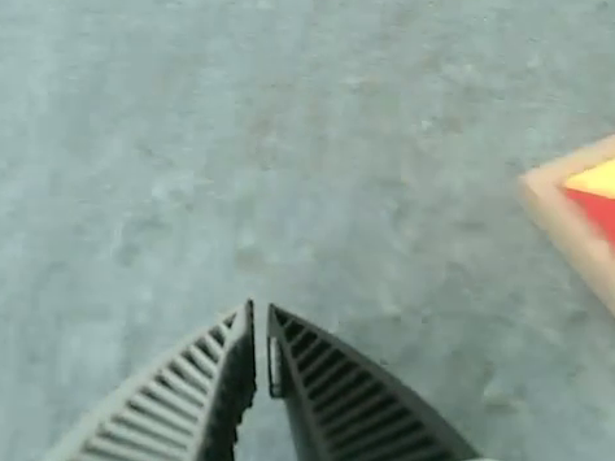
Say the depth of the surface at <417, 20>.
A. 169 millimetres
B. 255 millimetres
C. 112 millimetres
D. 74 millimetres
B
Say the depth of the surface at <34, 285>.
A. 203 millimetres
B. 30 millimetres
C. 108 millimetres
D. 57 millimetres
A
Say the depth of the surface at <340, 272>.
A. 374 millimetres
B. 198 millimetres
B
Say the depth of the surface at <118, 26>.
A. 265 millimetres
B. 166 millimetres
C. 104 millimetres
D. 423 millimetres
A
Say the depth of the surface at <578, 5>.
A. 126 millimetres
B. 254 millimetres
B
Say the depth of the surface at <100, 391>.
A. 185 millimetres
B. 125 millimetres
A
